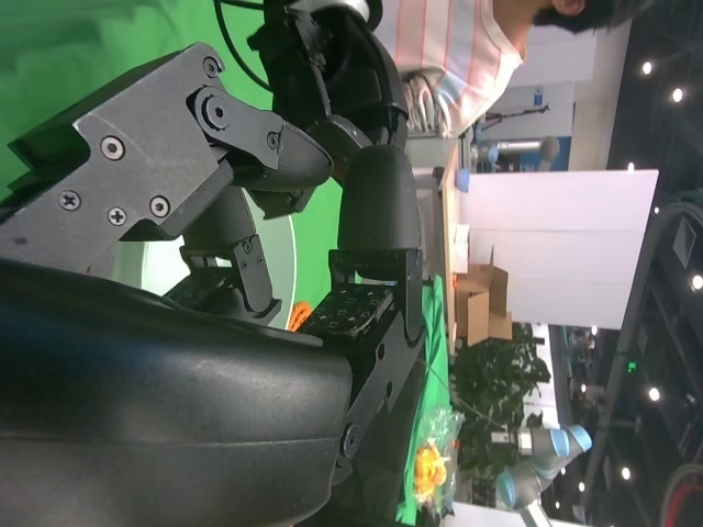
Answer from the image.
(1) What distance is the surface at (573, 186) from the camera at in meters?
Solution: ~2.32 meters.
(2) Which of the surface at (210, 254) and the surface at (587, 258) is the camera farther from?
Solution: The surface at (587, 258).
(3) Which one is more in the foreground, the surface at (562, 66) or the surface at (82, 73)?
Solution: The surface at (82, 73).
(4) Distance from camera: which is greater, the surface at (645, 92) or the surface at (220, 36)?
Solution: The surface at (645, 92).
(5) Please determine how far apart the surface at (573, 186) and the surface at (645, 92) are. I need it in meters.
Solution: ~3.04 meters.
